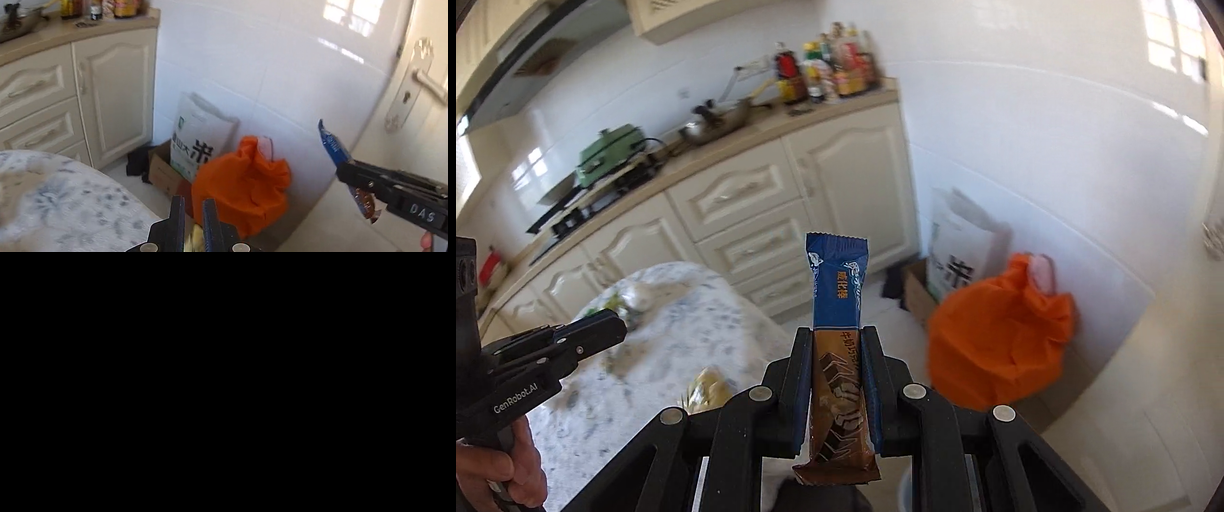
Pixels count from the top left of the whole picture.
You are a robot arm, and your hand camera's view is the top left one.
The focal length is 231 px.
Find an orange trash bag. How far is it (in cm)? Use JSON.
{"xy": [242, 183], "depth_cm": 79.6}
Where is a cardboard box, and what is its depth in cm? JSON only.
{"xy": [166, 172], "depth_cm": 108.1}
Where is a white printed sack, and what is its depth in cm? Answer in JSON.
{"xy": [199, 136], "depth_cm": 89.8}
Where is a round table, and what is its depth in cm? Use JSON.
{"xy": [74, 220], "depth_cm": 26.0}
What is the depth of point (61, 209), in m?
0.268
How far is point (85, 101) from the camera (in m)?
0.878
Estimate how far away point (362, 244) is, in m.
0.547
